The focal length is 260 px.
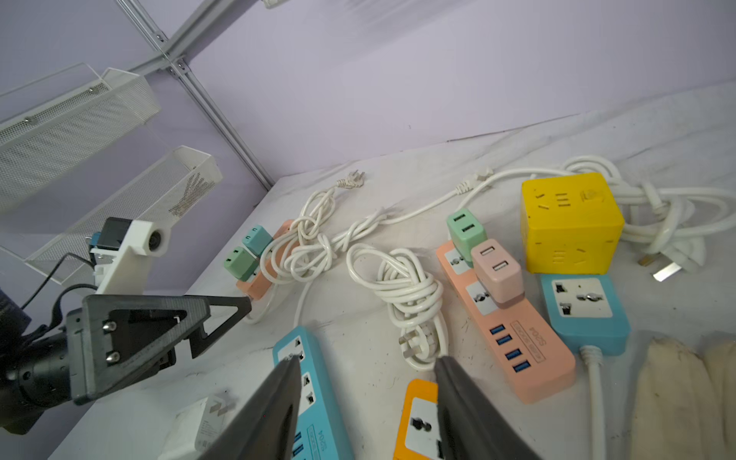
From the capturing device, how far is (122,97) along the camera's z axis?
0.48m

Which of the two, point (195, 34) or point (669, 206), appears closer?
point (669, 206)

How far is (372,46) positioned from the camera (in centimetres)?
45.4

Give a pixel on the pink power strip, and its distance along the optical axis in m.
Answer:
(518, 342), 0.214 m

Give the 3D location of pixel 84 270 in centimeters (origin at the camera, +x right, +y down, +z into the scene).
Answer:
(-45.9, 7.0, 42.2)

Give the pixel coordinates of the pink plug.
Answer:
(495, 270)

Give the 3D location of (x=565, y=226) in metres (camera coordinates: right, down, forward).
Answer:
(0.154, 0.001, 0.196)

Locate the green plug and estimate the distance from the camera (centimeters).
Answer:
(465,233), 25.5 centimeters

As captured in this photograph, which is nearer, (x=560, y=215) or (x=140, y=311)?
(x=560, y=215)

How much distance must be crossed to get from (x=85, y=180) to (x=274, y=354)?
561mm

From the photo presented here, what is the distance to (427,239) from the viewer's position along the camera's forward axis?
1.238 ft

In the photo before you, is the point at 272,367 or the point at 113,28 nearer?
the point at 272,367

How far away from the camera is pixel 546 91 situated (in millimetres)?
401

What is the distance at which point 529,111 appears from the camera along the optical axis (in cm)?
42.8

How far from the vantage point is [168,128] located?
65.7 cm

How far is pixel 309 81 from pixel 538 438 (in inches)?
24.35

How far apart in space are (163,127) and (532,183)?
80.0cm

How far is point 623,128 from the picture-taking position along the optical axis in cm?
34.9

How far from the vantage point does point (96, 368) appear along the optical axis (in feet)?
0.58

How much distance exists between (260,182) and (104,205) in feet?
1.29
